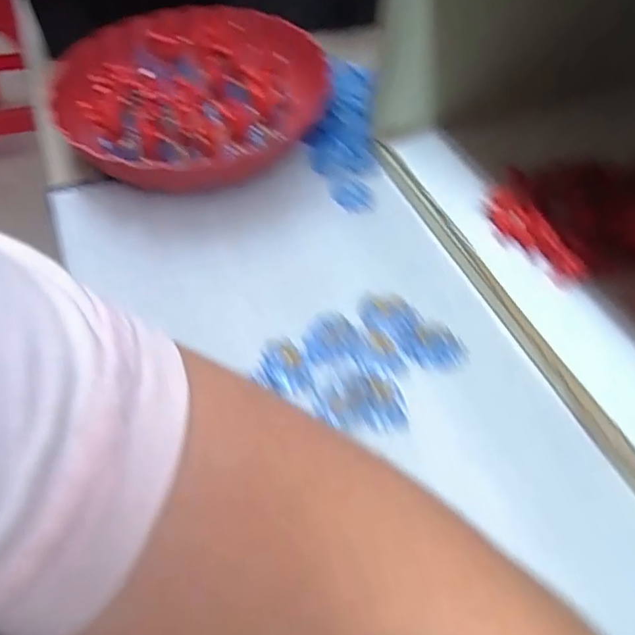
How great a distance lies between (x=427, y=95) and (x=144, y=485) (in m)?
0.417

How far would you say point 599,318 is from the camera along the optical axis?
362 mm

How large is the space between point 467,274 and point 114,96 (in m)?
0.328

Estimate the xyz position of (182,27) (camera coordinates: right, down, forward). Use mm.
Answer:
(-135, -284, 490)

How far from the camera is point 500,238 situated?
38.5cm

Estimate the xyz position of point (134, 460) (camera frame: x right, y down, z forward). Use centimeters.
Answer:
(-3.7, 2.8, 9.7)

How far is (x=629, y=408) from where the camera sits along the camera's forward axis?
0.347 metres

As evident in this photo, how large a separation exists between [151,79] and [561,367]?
0.394m

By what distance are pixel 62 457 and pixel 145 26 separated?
517 millimetres

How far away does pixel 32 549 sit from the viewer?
0.088 meters

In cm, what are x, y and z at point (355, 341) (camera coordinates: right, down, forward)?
(2.3, 1.6, 34.7)

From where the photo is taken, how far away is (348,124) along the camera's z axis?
45.8 cm

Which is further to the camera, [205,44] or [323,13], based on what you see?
[323,13]

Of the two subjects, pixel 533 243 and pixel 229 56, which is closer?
pixel 533 243

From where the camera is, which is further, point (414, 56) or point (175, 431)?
point (414, 56)

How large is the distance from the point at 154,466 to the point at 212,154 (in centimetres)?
37.0

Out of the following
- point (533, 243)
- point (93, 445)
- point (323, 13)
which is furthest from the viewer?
point (323, 13)

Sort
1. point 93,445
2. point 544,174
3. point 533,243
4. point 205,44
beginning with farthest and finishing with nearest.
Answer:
point 205,44 > point 544,174 > point 533,243 > point 93,445

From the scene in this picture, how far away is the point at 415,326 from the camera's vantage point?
14.24 inches

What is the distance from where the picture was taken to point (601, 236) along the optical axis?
0.362 m

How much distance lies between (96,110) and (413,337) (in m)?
0.336

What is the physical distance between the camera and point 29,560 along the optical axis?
89 mm

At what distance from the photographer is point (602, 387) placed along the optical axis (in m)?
0.352
